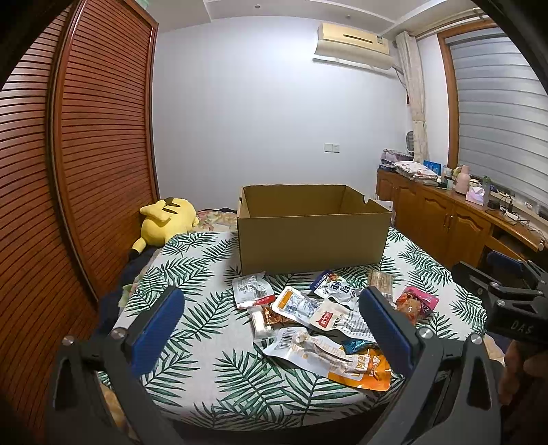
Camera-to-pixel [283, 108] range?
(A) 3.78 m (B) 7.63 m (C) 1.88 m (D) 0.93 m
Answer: (C) 1.88 m
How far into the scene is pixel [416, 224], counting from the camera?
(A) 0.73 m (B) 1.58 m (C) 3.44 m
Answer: (B) 1.58 m
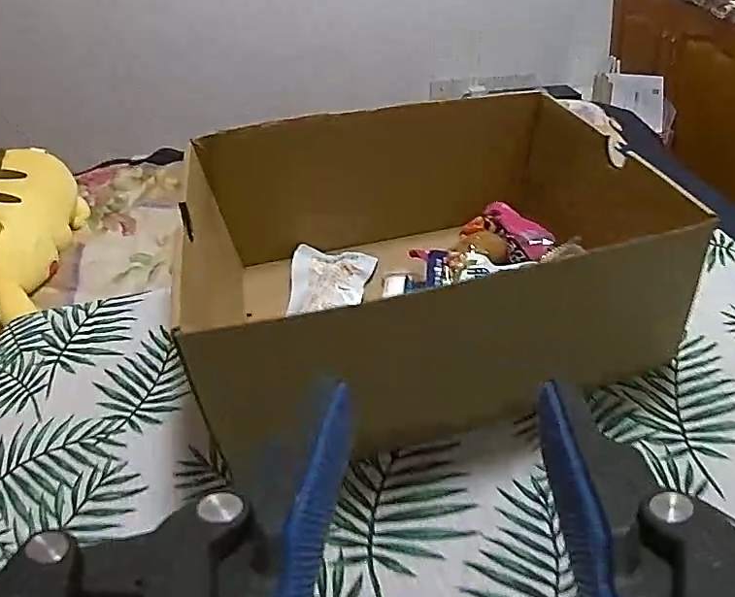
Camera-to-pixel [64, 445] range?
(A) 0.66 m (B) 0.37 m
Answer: (B) 0.37 m
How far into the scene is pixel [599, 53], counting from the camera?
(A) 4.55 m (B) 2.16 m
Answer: (B) 2.16 m
